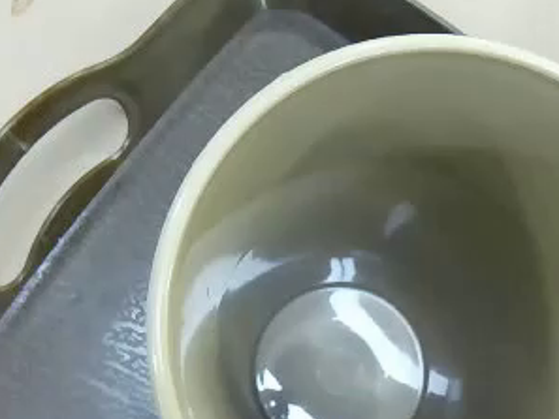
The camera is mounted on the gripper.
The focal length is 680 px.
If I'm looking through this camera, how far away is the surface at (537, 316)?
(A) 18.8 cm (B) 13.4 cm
(B) 13.4 cm

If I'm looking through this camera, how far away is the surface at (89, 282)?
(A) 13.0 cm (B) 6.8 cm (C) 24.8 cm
(C) 24.8 cm

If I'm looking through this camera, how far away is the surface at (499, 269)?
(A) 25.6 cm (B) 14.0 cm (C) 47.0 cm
(B) 14.0 cm

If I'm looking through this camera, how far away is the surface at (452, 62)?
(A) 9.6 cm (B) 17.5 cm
(A) 9.6 cm

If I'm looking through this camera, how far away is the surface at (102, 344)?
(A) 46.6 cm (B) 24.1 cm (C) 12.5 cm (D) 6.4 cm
(B) 24.1 cm

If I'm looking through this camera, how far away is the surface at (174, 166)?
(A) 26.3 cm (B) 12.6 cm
(A) 26.3 cm

